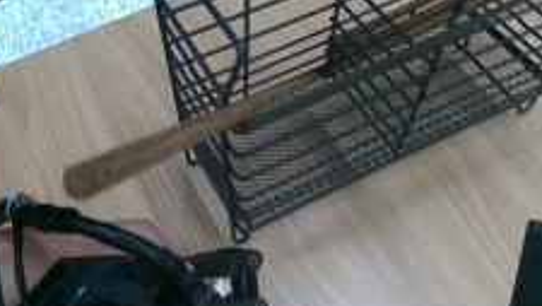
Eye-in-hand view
How do the surface at (473, 287) and the surface at (34, 143) compare, which is closer to the camera?
=> The surface at (473, 287)
Which one is more in the foreground, the surface at (360, 244) or the surface at (30, 218)?
=> The surface at (30, 218)
Length of the straight line joining the surface at (30, 218) and the surface at (160, 128) (centimeters)?
=> 17.8 centimetres
Camera-to-surface at (466, 230) range (centimeters)?
=> 30.7 centimetres
Which one is closer to the lens, the surface at (160, 128) or the surface at (442, 15), in this image?
=> The surface at (442, 15)
What is the Euclidean distance between the surface at (442, 15) and the surface at (360, 244) (centimeters)?
=> 12.8 centimetres
